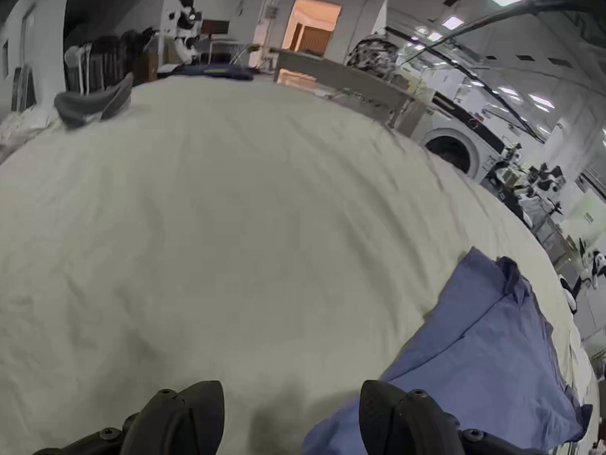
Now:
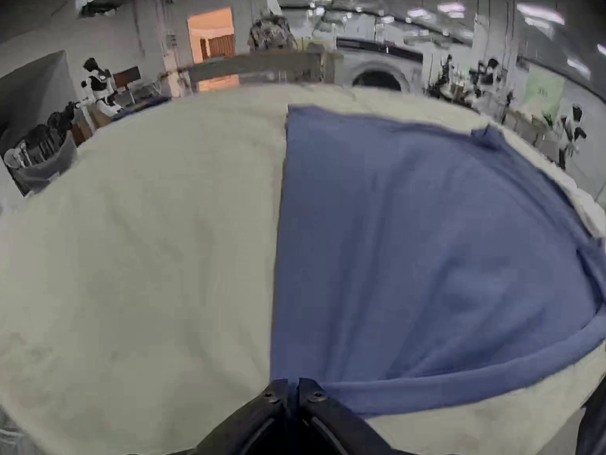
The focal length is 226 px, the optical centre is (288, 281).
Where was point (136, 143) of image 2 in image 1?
[202, 132]
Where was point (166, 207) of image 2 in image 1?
[231, 310]
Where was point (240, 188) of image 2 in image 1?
[328, 324]
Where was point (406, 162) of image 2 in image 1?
[472, 325]
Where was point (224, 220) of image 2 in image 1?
[303, 376]
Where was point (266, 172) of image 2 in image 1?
[359, 307]
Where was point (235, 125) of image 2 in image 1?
[329, 180]
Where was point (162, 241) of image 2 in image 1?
[223, 376]
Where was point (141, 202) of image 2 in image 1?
[195, 275]
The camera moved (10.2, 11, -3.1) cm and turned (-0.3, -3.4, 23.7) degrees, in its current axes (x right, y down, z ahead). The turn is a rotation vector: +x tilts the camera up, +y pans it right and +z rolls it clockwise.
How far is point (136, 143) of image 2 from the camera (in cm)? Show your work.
Same point in image 1: (202, 132)
Lens distortion: too large to triangulate
Depth by eye ≈ 32.3 cm
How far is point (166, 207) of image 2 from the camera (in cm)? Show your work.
Same point in image 1: (231, 310)
Lens distortion: too large to triangulate
Depth by eye ≈ 19.9 cm
